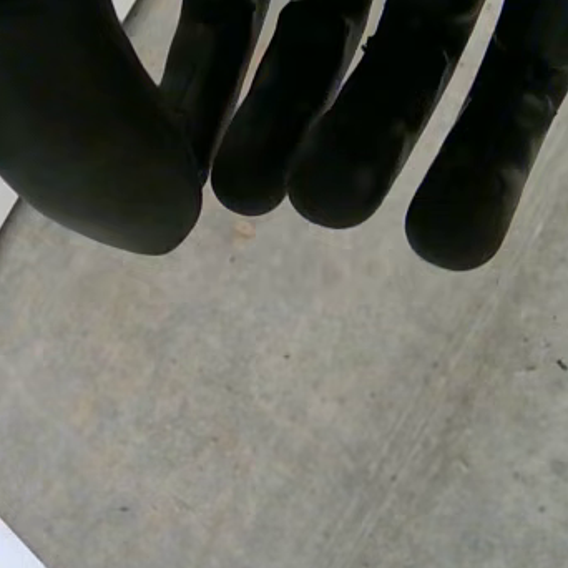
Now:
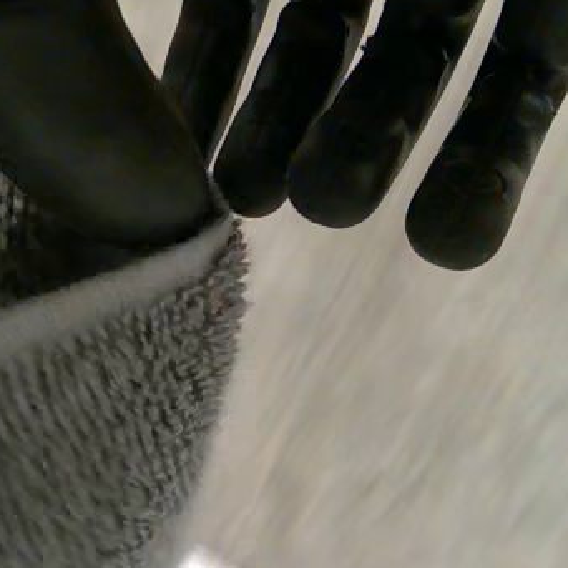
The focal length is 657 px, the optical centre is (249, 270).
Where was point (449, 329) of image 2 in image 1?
[522, 507]
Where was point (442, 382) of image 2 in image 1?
out of view
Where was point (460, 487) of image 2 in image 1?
out of view
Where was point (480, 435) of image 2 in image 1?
out of view
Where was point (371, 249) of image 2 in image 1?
[435, 402]
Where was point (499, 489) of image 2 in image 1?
out of view
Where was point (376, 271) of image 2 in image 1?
[439, 427]
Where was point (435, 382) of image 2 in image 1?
out of view
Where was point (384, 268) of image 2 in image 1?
[449, 425]
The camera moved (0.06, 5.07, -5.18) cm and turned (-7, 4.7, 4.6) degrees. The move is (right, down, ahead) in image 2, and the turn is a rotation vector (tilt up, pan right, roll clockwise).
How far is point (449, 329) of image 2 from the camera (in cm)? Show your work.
Match in image 1: (522, 507)
Lens distortion: small
With the camera's turn undone = (522, 507) rotated by (7, -4.7, -4.6) degrees = (467, 395)
Parallax in y = 395 - 329 = 66 px
Pixels from centre = 395 - 270 = 125 px
Depth = (focal length × move down - pixels from centre × move ahead) / parallax = (657 × 5.07 - 125 × (-5.18)) / 66 = (3330.99 - (-647.5)) / 66 = 3978.49 / 66 = 60.3 cm
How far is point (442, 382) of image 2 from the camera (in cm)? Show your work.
Match in image 1: out of view, so can't triangulate
Estimated depth ≈ 58.7 cm
